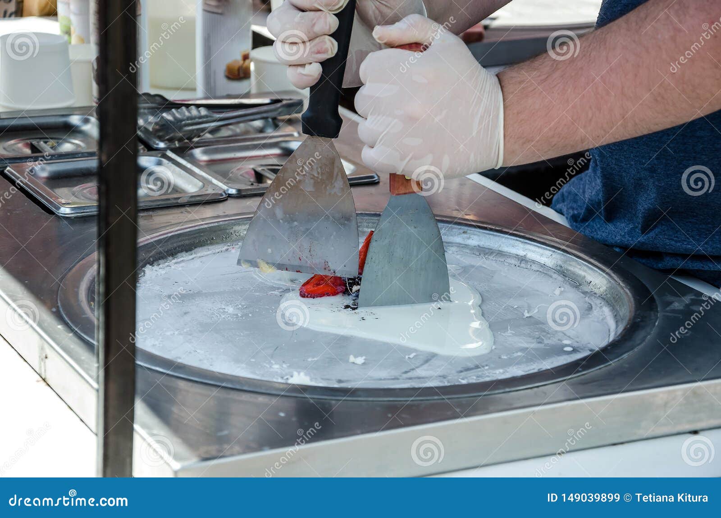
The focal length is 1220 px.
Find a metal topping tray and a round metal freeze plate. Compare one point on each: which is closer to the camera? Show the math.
Metal topping tray: at (83, 184), depth ~ 118.4 cm
Round metal freeze plate: at (267, 353), depth ~ 89.4 cm
Compare the depths: 89.4 < 118.4
Closer: round metal freeze plate
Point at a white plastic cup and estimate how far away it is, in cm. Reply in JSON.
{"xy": [82, 73], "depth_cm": 152.0}
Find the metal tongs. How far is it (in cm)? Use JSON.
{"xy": [208, 119], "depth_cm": 131.9}
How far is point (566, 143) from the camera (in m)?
0.915
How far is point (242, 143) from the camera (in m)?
1.329
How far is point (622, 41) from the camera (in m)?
0.886
